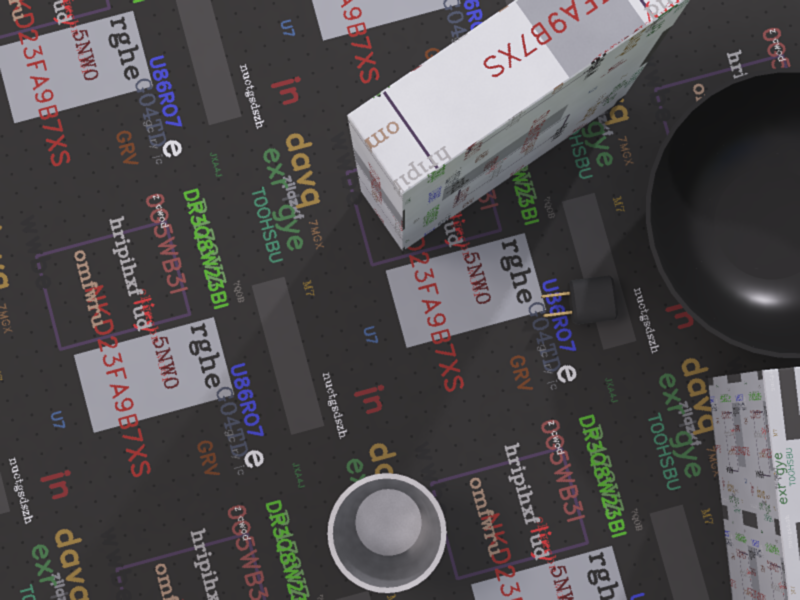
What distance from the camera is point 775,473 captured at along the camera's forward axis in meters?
0.92

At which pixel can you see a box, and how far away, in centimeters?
(497,103), 82.6 centimeters

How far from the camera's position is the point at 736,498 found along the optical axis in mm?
1034

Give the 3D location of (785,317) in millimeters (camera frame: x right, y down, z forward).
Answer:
(253, 12, 1076)

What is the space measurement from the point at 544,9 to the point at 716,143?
29.3 cm

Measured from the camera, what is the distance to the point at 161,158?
1.10m

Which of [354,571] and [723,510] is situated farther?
[723,510]

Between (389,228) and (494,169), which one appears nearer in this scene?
(494,169)

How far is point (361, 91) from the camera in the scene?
3.628 ft

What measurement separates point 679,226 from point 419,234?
0.567 ft

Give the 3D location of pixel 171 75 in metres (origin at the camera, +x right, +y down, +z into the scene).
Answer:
(-0.154, -0.152, 1.107)

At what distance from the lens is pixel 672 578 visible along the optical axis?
3.548 feet

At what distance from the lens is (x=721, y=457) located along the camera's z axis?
107.0 centimetres

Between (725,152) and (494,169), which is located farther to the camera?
(725,152)

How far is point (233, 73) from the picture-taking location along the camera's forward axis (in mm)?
1107

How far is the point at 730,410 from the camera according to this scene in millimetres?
1026

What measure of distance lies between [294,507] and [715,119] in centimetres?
37.6

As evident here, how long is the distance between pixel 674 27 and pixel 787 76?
0.10 meters
